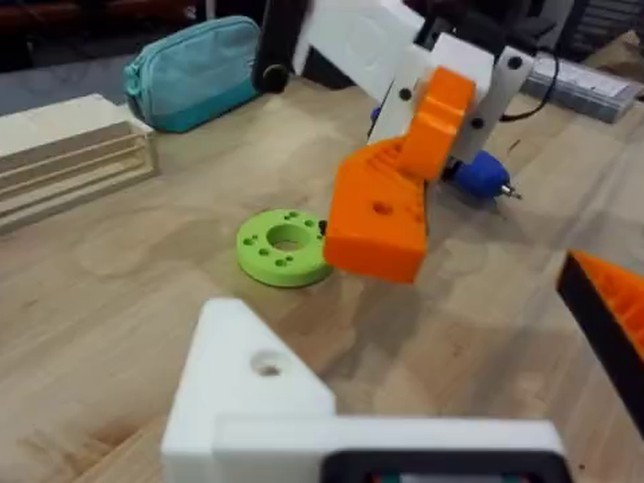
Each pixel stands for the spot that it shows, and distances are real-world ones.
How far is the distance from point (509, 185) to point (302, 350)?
30.9 centimetres

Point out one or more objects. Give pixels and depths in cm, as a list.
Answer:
- bright green disc (282,247): 44.2 cm

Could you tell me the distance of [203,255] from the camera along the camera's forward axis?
43.2 cm

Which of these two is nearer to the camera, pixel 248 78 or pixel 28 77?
pixel 248 78

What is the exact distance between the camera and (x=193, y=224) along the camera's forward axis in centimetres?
46.3

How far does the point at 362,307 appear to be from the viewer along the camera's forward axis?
39.7 centimetres

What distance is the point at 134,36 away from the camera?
1591mm

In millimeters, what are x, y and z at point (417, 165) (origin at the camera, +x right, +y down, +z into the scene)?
(40, -32, 203)

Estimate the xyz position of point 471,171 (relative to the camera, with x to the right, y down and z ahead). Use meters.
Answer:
(0.162, -0.076, 0.524)

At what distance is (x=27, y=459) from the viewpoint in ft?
0.926

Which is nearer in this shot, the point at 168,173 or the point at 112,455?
the point at 112,455

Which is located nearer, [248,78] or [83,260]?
[83,260]

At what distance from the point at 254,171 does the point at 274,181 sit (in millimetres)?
31

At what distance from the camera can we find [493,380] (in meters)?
0.351

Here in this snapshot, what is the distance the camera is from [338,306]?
39.6 centimetres

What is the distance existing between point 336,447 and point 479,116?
0.741 feet

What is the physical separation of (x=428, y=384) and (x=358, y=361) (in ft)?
0.170

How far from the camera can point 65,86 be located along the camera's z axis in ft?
4.575
